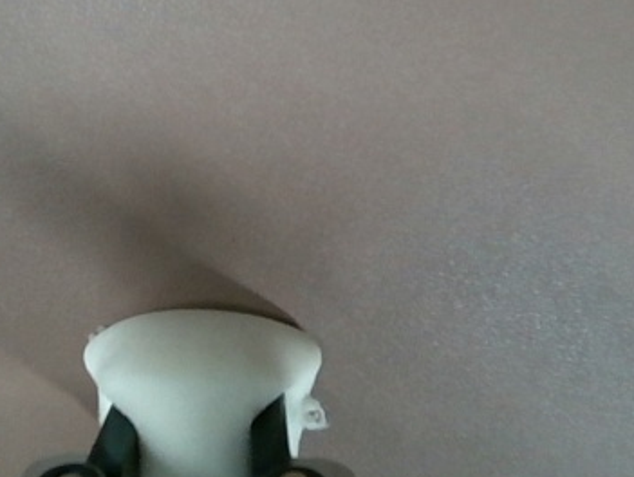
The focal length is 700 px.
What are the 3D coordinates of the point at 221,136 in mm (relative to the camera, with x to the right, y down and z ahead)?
(-22, -24, 160)

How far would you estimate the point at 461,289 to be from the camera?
0.18 meters

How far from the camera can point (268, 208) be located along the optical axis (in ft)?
0.54

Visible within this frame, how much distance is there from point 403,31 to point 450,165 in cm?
3.3

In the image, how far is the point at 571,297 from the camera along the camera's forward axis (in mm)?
184

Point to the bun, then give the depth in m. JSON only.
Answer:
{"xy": [197, 423], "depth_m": 0.140}

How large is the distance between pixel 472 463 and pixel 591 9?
0.384 feet

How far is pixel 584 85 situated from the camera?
0.17m

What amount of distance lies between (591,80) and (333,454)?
0.11m

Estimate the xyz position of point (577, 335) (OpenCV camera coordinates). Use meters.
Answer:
(0.065, 0.024, 0.187)

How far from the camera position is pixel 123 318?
0.551 ft

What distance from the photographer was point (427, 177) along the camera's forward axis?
17.0 cm

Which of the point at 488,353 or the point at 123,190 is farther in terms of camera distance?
the point at 488,353

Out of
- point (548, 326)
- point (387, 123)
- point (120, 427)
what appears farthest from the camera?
point (548, 326)

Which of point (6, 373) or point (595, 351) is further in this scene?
point (595, 351)

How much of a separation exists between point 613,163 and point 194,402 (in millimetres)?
114

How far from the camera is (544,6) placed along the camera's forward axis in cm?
16.3

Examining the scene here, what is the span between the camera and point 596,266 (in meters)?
0.18
